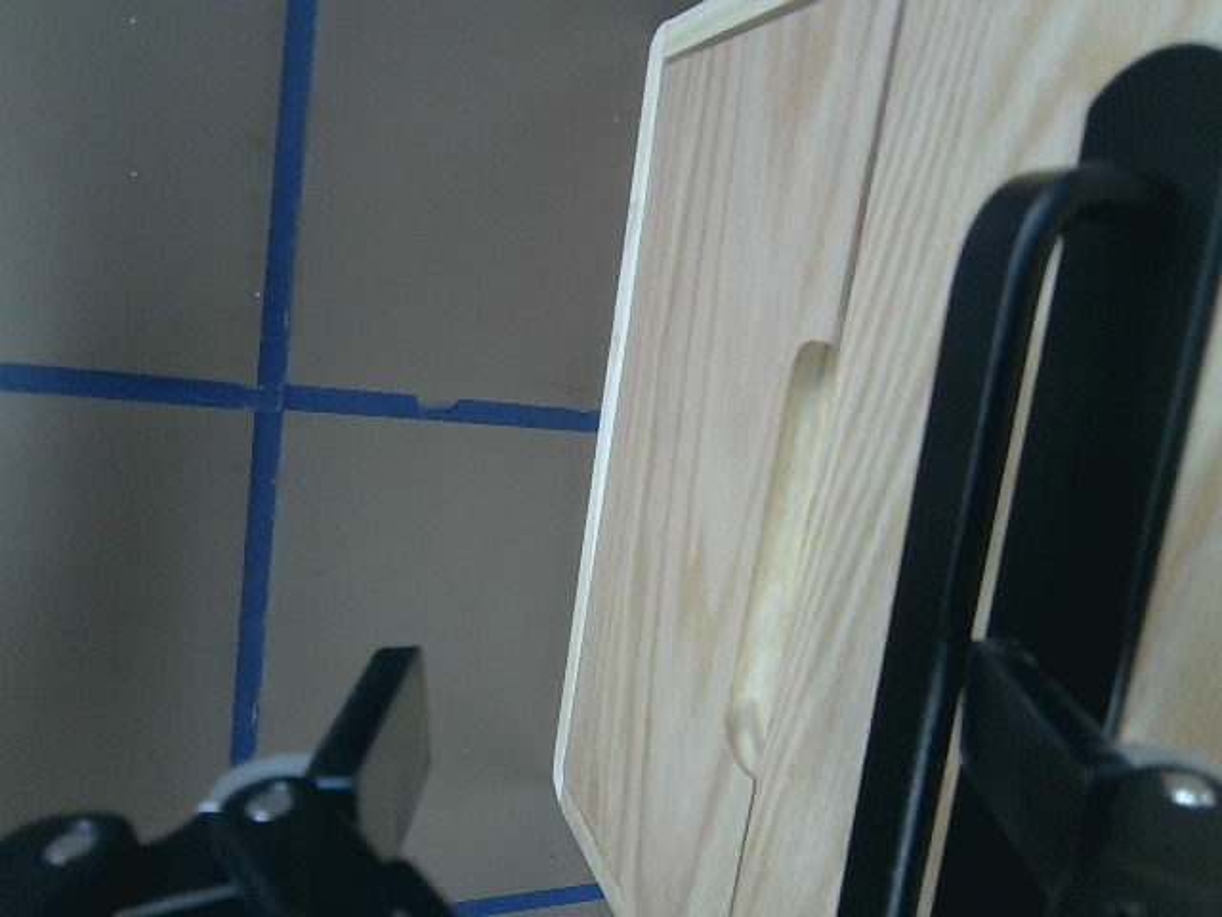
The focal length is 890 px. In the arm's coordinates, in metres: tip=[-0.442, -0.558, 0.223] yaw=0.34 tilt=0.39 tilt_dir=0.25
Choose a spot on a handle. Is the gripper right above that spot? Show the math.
Handle: pixel (965, 554)
Where the gripper would land: (460, 433)
Gap right in the image ~ 0.030 m
Gap up in the image ~ 0.029 m, ignoring height (the point only appears below the landing spot because of the viewpoint)
Image right, in the arm's axes = (cos(yaw), sin(yaw)) = (cos(0.34), sin(0.34)) = (0.943, 0.333)
Image up, in the arm's axes = (-sin(yaw), cos(yaw)) = (-0.333, 0.943)
Move = gap right * image right + gap up * image up = 0.030 * (0.943, 0.333) + 0.029 * (-0.333, 0.943) = (0.019, 0.037) m
Target = tip + move = (-0.442, -0.558) + (0.019, 0.037) = (-0.423, -0.521) m
Distance to move = sqrt(0.019**2 + 0.037**2) = 0.042 m
Lined up (within 0.02 m)? 0.042 >= 0.02, so no
